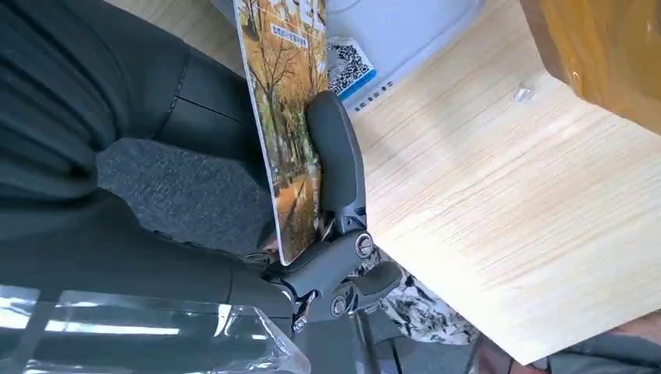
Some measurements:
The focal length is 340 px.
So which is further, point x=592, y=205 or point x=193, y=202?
point x=193, y=202

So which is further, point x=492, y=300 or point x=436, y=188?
point x=492, y=300

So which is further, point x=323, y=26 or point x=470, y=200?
point x=470, y=200

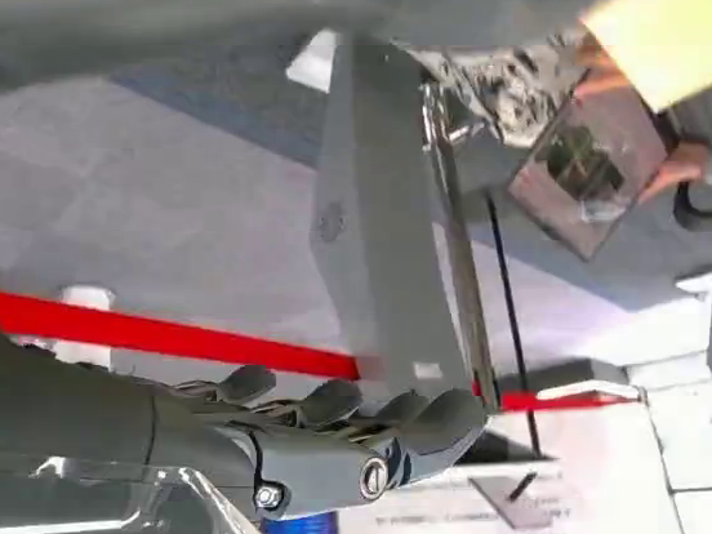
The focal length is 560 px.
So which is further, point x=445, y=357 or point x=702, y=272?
point x=702, y=272

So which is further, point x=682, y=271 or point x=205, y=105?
point x=682, y=271

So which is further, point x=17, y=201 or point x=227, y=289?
point x=227, y=289

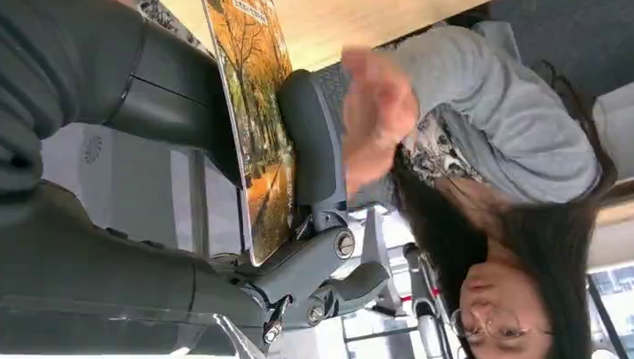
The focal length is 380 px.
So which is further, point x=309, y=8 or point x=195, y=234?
point x=195, y=234

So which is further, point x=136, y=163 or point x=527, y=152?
point x=136, y=163

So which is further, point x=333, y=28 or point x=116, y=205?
point x=116, y=205

